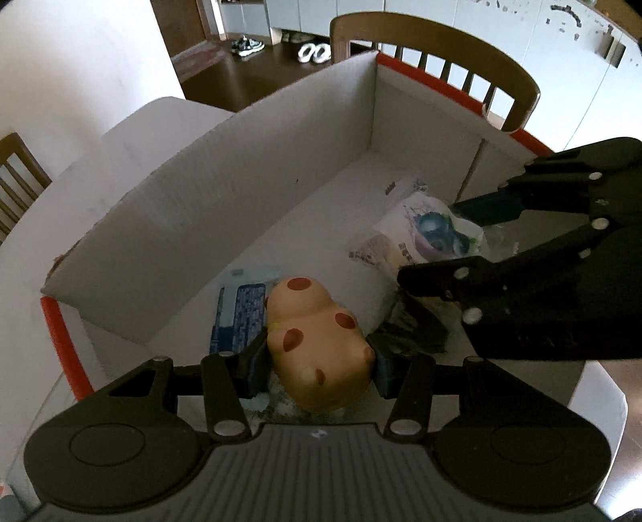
Which one is closer to the lens, the surface at (156, 352) or the surface at (424, 72), in this image?

The surface at (424, 72).

What's the distance to the surface at (171, 258) from the camera position, in centimetres?

Approx. 17.7 centimetres.

For the surface at (202, 185) and the surface at (264, 248), which is farther from the camera?

The surface at (264, 248).

